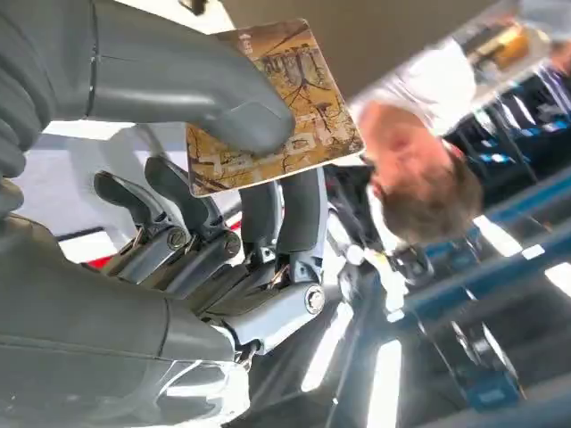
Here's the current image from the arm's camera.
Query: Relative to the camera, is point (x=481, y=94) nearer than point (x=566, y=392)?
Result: no
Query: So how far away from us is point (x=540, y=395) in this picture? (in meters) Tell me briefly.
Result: Approximately 2.04 m.
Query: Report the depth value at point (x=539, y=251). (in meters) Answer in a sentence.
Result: Its depth is about 3.35 m.
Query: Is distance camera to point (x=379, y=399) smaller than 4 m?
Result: yes
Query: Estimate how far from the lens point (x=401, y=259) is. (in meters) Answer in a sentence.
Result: I'd say 2.14 m.
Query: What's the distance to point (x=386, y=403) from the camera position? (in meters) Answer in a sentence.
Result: It's about 2.91 m away.
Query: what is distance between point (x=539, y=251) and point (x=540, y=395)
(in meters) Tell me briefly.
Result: Estimated: 1.69 m.
